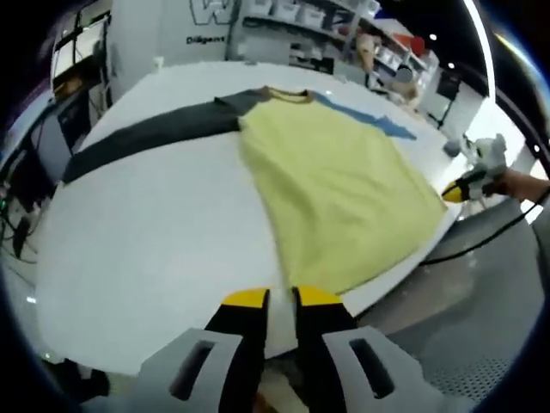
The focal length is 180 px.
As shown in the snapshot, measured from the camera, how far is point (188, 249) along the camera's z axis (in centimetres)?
13.7

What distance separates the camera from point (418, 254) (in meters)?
0.18

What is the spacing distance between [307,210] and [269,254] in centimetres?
5.8

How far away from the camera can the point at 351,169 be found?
25.0 cm

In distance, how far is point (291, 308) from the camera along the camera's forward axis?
0.12 meters

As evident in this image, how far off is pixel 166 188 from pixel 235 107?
0.20 meters

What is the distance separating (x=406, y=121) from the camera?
27.48 inches

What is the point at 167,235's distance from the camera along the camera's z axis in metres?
0.14

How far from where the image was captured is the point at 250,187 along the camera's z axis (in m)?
0.19

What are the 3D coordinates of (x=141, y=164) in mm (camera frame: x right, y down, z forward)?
(-179, -56, 183)

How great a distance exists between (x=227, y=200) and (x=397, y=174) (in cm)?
29.3

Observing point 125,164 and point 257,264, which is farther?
point 125,164

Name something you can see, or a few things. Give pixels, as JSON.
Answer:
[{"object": "black cable", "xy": [490, 237]}]

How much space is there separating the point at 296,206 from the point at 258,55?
2.05 meters

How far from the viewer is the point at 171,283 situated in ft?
0.38

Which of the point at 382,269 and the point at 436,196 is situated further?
the point at 436,196

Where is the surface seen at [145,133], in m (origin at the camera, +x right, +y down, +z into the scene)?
(-0.218, -0.120, 0.222)

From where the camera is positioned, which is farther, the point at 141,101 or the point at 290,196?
the point at 141,101
